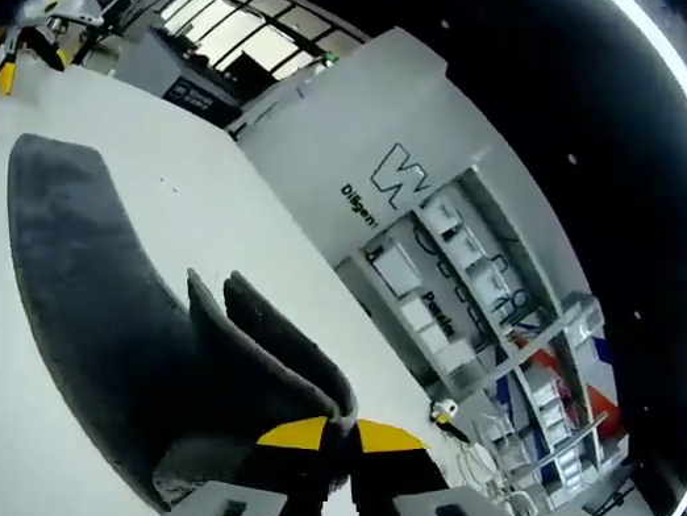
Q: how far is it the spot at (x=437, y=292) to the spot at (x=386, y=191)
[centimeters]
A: 108.5
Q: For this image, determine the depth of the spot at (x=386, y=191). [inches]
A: 102.3
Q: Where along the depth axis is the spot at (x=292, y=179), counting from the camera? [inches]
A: 105.6
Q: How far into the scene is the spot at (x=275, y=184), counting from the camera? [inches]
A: 106.3
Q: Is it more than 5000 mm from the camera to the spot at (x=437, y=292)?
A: no
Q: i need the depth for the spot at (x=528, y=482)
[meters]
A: 1.838
